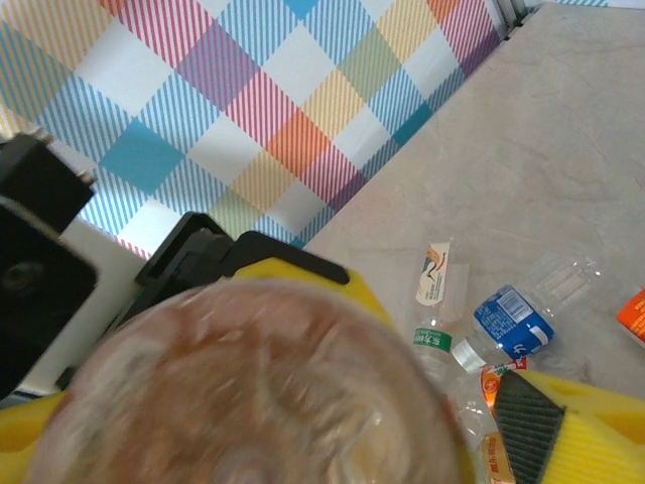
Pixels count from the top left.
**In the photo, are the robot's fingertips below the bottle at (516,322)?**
yes

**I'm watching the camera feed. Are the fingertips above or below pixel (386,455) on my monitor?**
above

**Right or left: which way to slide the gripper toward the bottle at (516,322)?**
right

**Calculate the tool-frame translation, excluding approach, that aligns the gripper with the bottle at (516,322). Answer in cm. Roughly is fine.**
right: 18 cm, down: 15 cm

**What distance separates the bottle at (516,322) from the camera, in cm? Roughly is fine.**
approximately 37 cm

